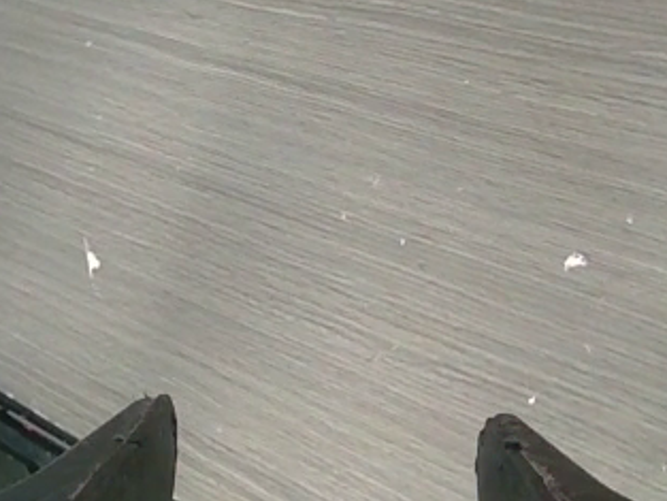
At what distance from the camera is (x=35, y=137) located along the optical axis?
22.29 inches

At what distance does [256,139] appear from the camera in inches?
18.99

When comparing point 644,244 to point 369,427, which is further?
point 369,427

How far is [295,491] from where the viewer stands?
45.3 centimetres

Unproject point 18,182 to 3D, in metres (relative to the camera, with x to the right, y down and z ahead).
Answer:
(-0.193, -0.041, 0.571)

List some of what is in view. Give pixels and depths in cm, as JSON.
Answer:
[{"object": "table", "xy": [327, 425], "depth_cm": 44.7}]

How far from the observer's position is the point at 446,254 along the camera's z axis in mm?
423

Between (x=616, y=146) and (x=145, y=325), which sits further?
(x=145, y=325)

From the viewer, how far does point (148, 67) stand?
0.52m

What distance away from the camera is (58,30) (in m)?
0.56

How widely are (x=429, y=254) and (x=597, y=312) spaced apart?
0.269 feet

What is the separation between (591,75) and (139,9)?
0.26 metres

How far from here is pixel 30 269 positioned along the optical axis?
559 mm

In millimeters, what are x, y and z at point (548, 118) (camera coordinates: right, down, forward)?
(94, -57, 405)

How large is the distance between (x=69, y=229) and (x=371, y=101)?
0.678ft

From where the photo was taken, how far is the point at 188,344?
0.49 m

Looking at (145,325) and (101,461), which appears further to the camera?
(145,325)

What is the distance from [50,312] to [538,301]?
0.977ft
